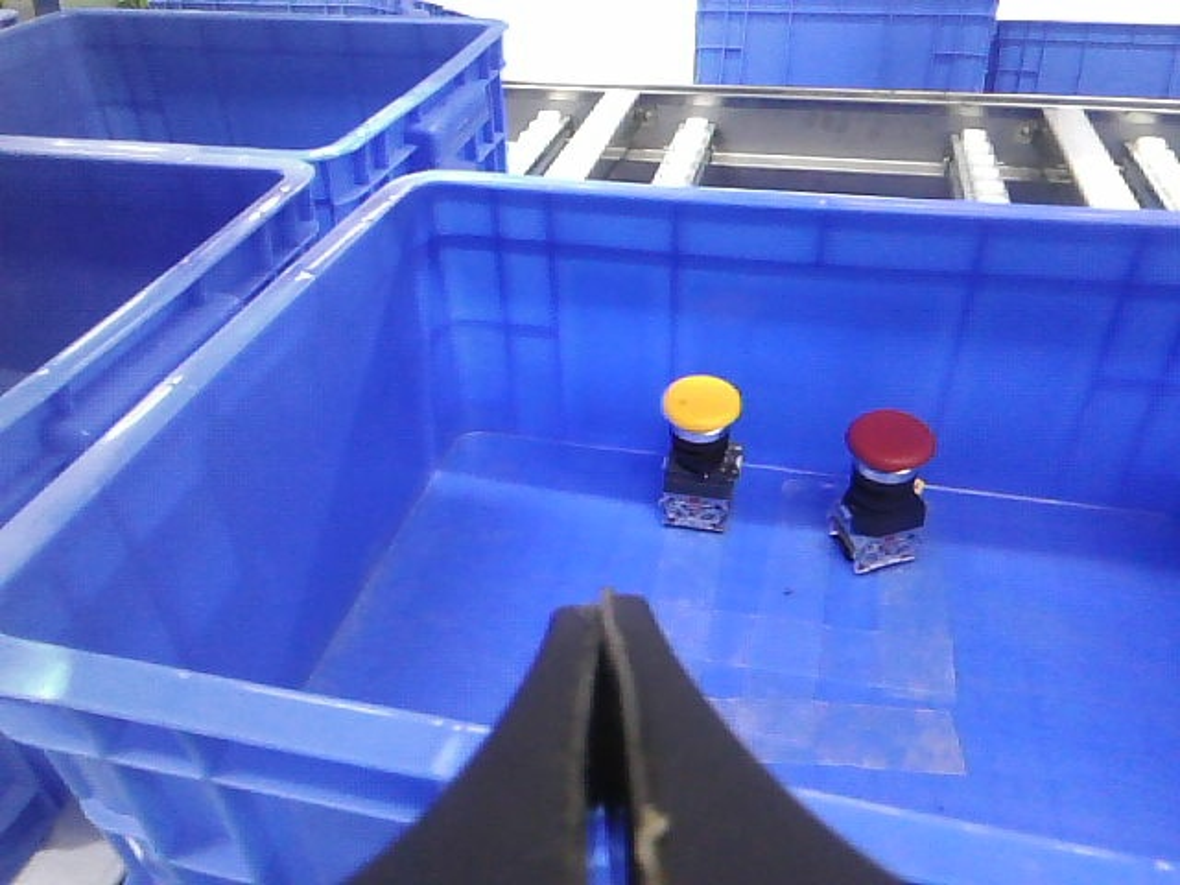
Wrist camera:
The direction from the yellow button seen at x=703, y=404 to the box seen at x=281, y=598 in the image: down or up?
Answer: down
Direction check: does moving the yellow button seen at x=703, y=404 to the box seen at x=281, y=598 mean going left or right in the image?
Answer: left
In the camera view, which way is the red button seen at x=887, y=441 from the yellow button seen at x=703, y=404: left or right?
Answer: right
Down or up in the picture: which way must the box seen at x=281, y=598 go to end up at the red button seen at x=887, y=441?
Answer: up
Is the yellow button seen at x=703, y=404 too wide for fingers limited to a 2 cm opening? (Y/N)
Answer: Y
width of the red button seen at x=887, y=441 less than 6 cm? (Y/N)
Answer: Y
